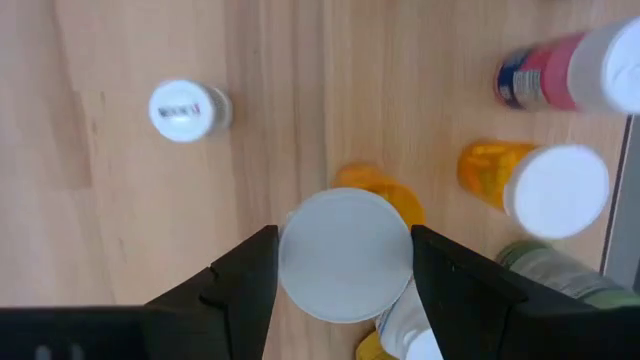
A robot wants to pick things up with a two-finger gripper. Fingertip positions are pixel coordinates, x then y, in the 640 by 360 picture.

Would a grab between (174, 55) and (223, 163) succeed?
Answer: Yes

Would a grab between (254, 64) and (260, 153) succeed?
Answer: No

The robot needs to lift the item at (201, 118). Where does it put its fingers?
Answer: [[194, 66], [204, 155]]

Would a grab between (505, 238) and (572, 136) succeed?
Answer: Yes

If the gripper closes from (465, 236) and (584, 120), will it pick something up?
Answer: No

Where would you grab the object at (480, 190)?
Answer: [[475, 124], [530, 247]]

